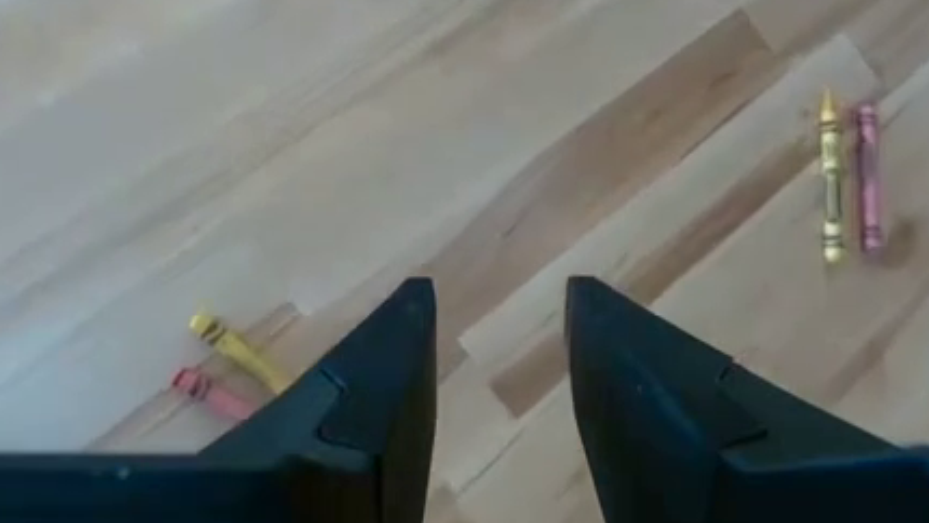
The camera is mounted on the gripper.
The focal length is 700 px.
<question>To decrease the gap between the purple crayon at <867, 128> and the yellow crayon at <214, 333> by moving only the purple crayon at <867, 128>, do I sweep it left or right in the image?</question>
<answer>left</answer>
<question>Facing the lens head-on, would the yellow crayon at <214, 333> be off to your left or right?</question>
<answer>right</answer>
